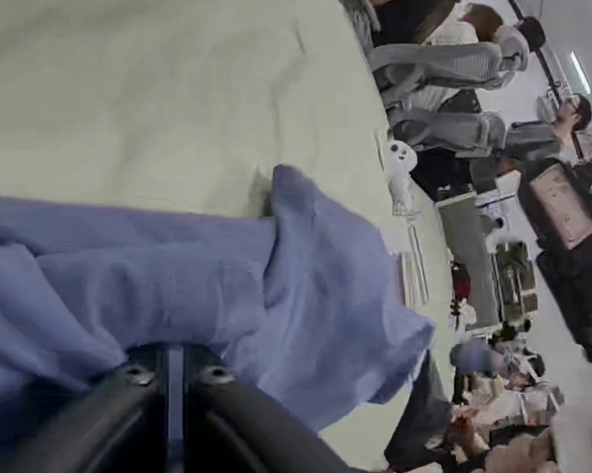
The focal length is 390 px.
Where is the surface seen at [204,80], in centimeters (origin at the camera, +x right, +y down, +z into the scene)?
(-4.8, -8.6, 20.2)

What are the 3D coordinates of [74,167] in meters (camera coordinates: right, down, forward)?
(-0.072, -0.022, 0.113)

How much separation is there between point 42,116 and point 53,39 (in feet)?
0.112

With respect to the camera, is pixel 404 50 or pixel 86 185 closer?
pixel 86 185

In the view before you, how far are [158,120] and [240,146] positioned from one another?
2.74 inches

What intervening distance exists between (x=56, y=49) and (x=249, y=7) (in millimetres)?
228

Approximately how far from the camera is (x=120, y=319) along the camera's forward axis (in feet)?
0.318

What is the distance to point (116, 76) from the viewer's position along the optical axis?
5.45 inches

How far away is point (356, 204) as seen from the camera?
430 mm

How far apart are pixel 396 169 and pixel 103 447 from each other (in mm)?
664

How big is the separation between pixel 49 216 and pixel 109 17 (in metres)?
0.104

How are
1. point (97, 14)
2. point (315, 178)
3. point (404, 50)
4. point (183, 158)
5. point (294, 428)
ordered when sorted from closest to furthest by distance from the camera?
point (294, 428) → point (97, 14) → point (183, 158) → point (315, 178) → point (404, 50)

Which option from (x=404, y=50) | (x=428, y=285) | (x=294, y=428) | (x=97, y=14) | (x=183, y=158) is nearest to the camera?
(x=294, y=428)

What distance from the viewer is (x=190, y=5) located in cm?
20.7

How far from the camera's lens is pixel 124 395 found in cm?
8.2

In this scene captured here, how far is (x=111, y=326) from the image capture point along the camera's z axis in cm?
9.5

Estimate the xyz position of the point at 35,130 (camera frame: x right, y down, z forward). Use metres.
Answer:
(-0.079, -0.032, 0.100)

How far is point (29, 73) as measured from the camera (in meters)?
0.099

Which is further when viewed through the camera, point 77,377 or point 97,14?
point 97,14

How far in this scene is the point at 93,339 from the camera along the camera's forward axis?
90mm

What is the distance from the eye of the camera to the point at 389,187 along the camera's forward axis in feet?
2.237

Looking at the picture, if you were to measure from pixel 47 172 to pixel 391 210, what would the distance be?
0.570 meters

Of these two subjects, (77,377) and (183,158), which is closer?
(77,377)
